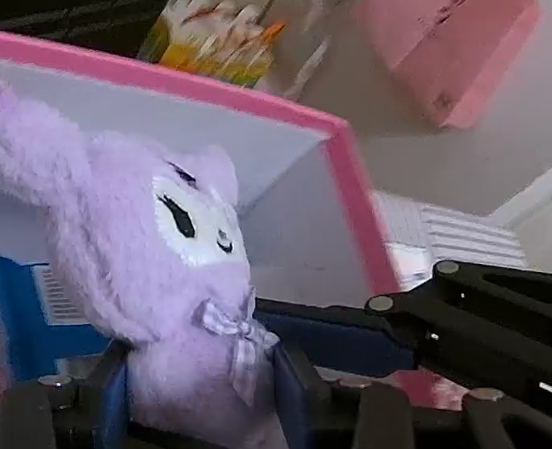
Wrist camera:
Looking at this photo, what's the depth of the surface at 453,92?
0.96 m
Looking at this photo, what's the depth of the surface at 251,16?
1.28 m
Looking at this photo, what's the depth of the surface at 11,409?
0.09 m
Looking at this photo, what's the depth of the surface at 474,284?
0.17 m
Looking at this photo, what's the depth of the surface at 106,426?
0.11 m
Looking at this photo, what's the depth of the surface at 164,357?
0.14 m
What's the distance to the surface at 15,212 from the camera position?
0.26 m
